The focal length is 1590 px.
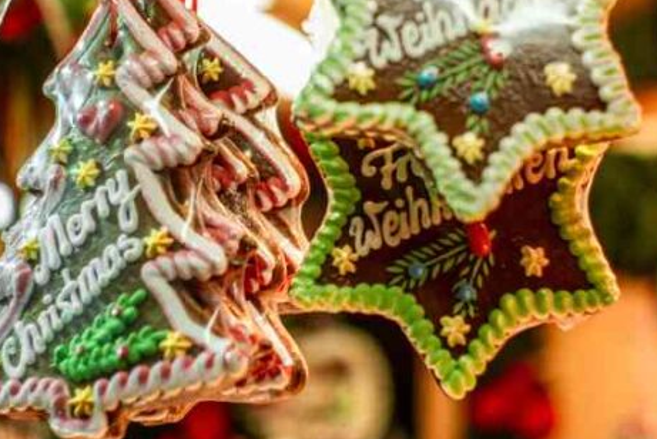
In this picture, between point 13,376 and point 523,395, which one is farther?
point 523,395

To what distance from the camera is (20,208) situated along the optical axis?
3.06m

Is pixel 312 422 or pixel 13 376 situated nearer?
pixel 13 376

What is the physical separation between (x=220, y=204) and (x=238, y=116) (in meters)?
0.12

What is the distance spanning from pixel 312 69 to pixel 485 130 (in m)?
0.14

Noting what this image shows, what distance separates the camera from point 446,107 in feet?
3.91

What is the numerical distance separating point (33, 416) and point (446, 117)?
1.38 feet

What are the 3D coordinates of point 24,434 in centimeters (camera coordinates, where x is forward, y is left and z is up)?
(316, 60, -43)

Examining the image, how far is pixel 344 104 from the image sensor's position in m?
1.19

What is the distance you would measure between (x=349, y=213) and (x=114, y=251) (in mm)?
203

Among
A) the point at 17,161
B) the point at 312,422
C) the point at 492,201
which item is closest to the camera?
the point at 492,201

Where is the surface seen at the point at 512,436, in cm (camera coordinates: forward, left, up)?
(369, -42, -50)

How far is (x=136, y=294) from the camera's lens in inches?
49.4

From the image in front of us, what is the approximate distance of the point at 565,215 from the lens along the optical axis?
4.31 ft

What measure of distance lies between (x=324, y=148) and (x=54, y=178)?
23cm

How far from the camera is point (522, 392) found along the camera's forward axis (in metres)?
3.68

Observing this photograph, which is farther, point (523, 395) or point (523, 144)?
point (523, 395)

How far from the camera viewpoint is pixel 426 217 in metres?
1.32

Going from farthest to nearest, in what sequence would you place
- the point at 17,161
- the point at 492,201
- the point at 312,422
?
the point at 312,422, the point at 17,161, the point at 492,201

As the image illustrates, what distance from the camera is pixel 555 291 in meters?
1.30

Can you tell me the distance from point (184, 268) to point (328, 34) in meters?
0.22

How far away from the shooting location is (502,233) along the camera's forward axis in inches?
51.7

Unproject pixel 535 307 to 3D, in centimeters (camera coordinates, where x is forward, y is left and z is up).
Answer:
(130, -17, -7)
